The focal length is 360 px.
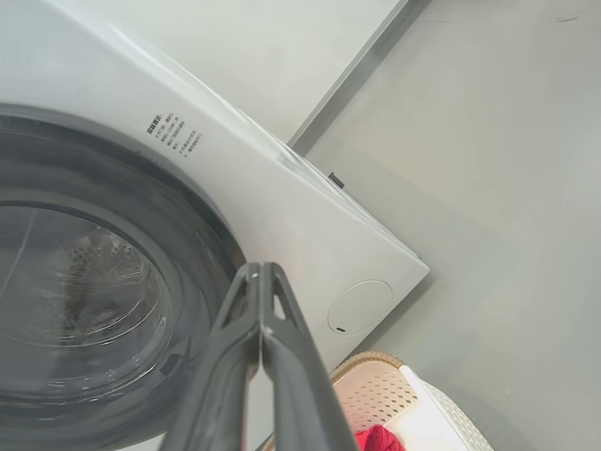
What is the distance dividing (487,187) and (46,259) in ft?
2.03

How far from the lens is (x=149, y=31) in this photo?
0.77 meters

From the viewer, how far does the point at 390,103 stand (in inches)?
35.07

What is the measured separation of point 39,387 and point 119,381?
10.7cm

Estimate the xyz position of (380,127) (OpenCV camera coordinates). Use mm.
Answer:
(182, -225, 875)

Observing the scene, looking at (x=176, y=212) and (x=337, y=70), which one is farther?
(x=337, y=70)

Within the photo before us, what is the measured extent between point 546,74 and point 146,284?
0.67 meters

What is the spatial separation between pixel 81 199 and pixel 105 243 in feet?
0.27

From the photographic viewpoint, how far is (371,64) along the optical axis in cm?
100.8

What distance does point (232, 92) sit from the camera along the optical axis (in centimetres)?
87.6

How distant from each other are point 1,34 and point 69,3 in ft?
0.19

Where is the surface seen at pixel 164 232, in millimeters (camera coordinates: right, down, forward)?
(-145, 7, 378)

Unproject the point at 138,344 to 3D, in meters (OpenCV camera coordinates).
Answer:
(-0.221, 0.161, 0.465)

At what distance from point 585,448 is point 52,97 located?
592mm

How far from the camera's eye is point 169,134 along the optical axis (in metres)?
0.35

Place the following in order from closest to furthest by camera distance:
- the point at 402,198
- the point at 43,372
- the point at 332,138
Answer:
the point at 43,372
the point at 402,198
the point at 332,138

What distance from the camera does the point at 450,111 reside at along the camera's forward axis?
727mm

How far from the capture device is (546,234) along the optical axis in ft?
1.57

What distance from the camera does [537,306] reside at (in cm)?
44.0

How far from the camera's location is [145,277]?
43.4 cm

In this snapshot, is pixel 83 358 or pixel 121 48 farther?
pixel 83 358

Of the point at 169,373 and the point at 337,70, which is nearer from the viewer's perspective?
the point at 169,373

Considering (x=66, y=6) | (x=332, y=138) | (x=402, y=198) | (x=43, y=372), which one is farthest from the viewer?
(x=332, y=138)
